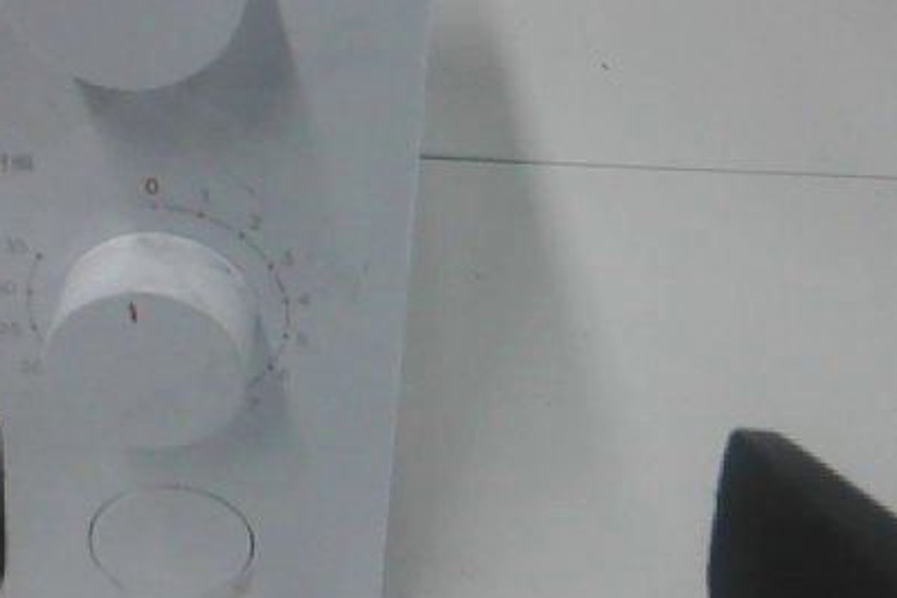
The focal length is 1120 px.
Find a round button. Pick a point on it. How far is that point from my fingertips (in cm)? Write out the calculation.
Where the fingertips would meet: at (373, 499), depth ≈ 12.0 cm
Round button: at (171, 547), depth ≈ 23.7 cm
Ahead = object depth - fingertip depth = 23.7 - 12.0 = 11.7 cm
Right of the fingertips ≈ -4.2 cm
Down from the fingertips ≈ 4.0 cm
Straight-line distance = √(ahead² + right² + down²) = √(11.7² + (-4.2)² + 4.0²) = 13.1 cm
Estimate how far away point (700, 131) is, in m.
0.508
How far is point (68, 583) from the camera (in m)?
0.242
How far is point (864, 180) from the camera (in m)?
0.482
